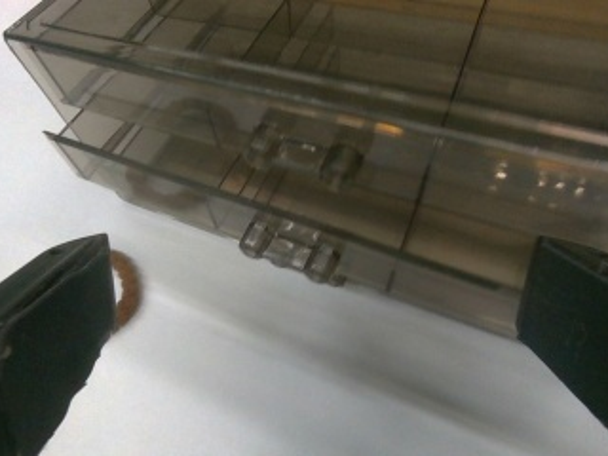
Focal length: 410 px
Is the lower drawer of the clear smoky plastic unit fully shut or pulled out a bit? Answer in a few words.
Pulled out a bit
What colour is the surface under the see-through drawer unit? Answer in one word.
White
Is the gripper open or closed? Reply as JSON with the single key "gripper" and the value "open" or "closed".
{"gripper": "open"}
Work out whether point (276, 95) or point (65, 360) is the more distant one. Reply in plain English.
Point (276, 95) lies farther out.
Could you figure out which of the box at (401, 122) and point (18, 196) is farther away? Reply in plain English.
Point (18, 196) is the farther one.
